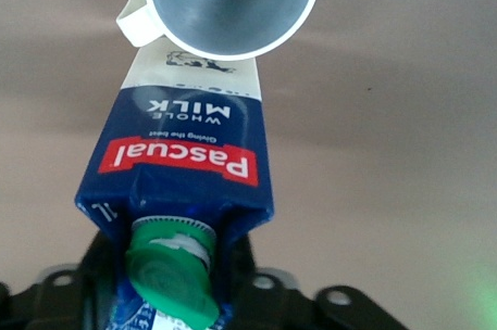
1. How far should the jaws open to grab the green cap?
Roughly 2.6 cm
